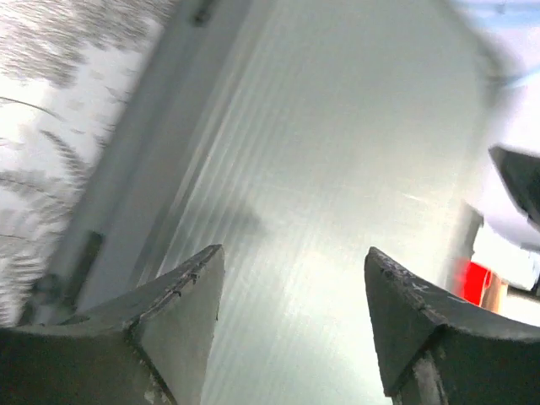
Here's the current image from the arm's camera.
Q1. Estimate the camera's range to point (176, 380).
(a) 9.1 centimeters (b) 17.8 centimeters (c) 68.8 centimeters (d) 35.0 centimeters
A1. (a) 9.1 centimeters

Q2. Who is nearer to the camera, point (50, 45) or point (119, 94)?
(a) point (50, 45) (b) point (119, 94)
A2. (a) point (50, 45)

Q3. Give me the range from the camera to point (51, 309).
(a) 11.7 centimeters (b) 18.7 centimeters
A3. (b) 18.7 centimeters

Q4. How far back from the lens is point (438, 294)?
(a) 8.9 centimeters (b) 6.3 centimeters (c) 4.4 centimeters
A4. (a) 8.9 centimeters

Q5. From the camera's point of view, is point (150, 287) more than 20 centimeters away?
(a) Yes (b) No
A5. (b) No

